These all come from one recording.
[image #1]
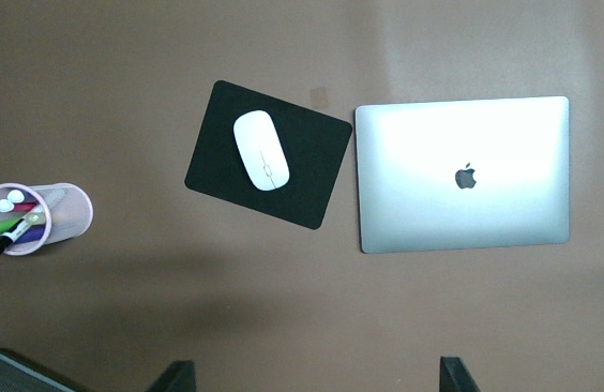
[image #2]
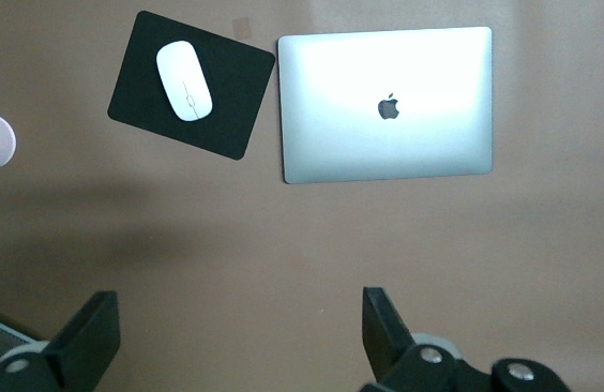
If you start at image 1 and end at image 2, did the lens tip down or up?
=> down
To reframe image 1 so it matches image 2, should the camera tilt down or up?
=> down
